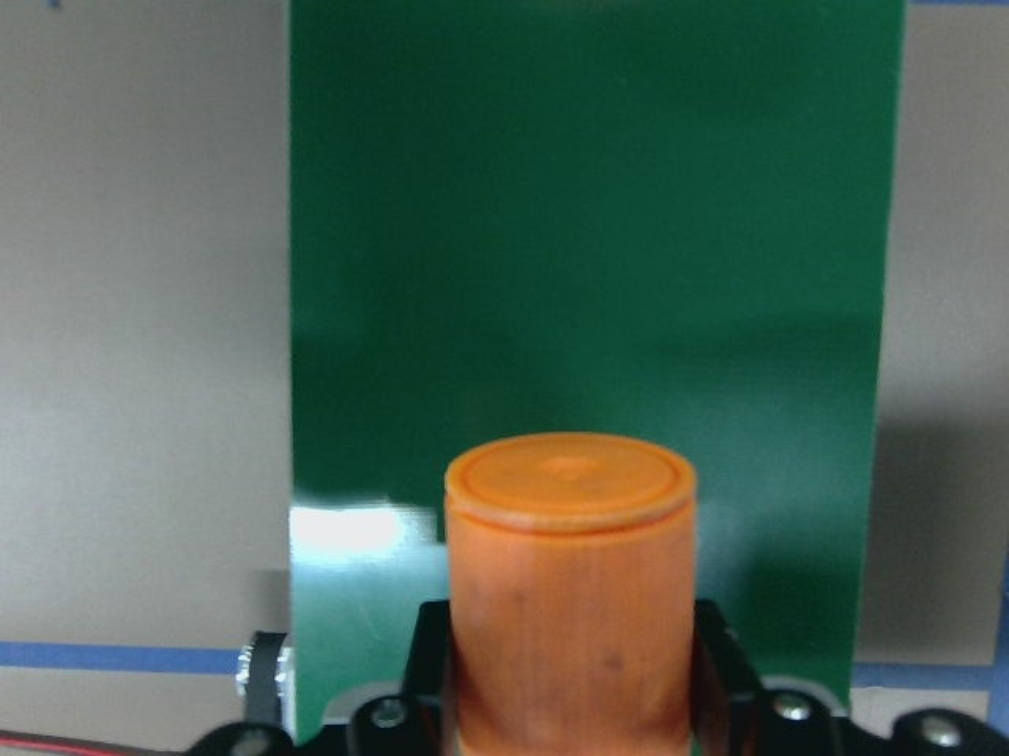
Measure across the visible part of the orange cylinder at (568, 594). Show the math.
Actual span ≈ 4.3 cm
Endpoints: (451, 594), (692, 594)
Span in the image = 692 - 451 = 241 px
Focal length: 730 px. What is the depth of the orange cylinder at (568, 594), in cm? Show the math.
Depth = focal length · actual span / span in the image = 730 · 4.3 / 241 = 13.0 cm
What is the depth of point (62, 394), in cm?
26.3
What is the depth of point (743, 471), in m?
0.185
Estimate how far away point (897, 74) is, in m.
0.173
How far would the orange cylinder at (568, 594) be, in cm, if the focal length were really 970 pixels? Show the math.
Depth = focal length · actual span / span in the image = 970 · 4.3 / 241 = 17.3 cm
